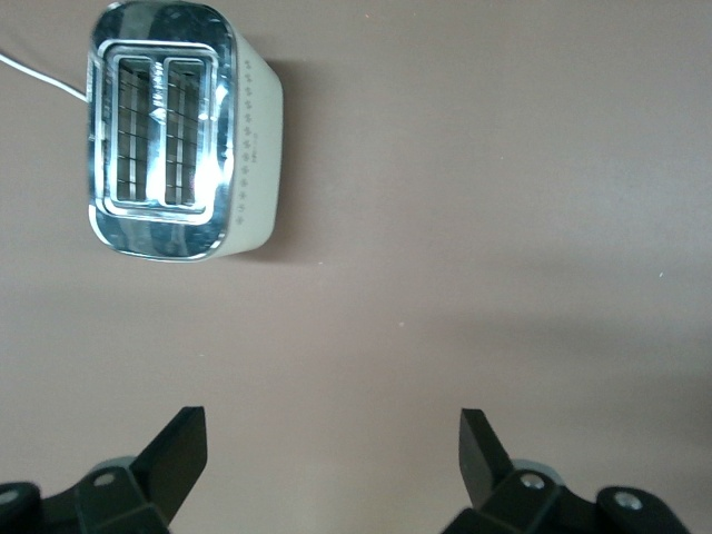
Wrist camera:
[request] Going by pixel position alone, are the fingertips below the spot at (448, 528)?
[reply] No.
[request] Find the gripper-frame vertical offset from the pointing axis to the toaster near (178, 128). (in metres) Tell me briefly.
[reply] It's 0.186 m up.
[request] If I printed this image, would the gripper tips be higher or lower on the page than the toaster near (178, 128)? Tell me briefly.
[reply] The gripper tips are lower in the image.
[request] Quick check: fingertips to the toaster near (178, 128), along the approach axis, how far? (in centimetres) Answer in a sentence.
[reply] The axial distance from the jaws to the toaster near (178, 128) is 30.0 cm.
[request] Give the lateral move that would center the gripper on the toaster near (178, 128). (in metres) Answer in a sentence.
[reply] Seen from the wrist camera, the toaster near (178, 128) is offset from the fingertips by 0.179 m to the left.
